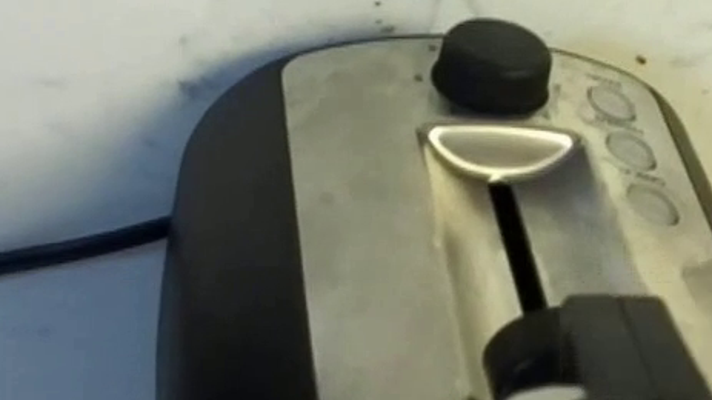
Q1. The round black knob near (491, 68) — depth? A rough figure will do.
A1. I'd estimate 26 cm.

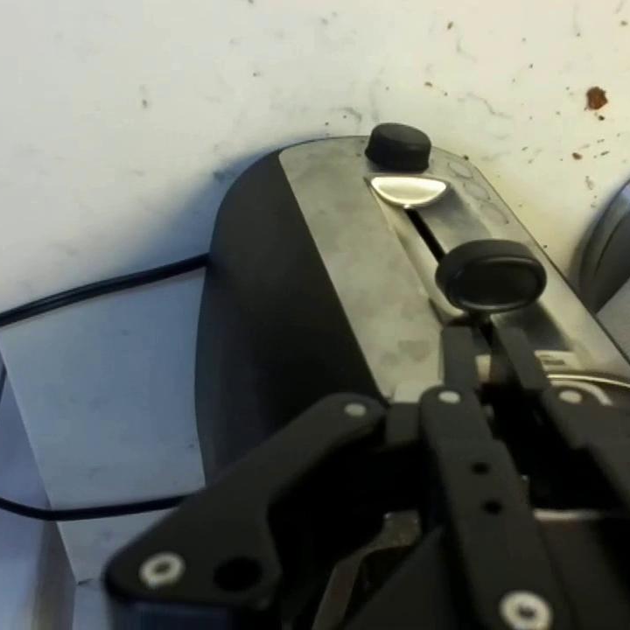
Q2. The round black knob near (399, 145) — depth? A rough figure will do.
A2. I'd estimate 28 cm.

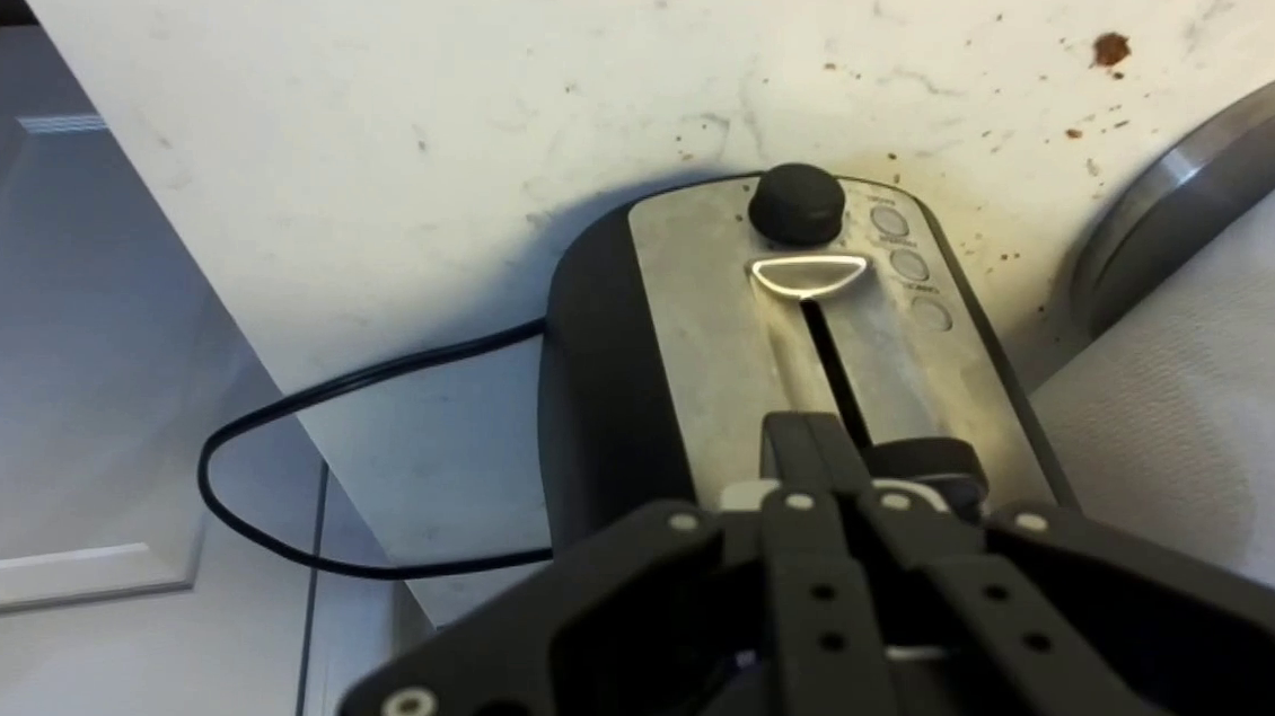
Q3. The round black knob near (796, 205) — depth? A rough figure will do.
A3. I'd estimate 24 cm.

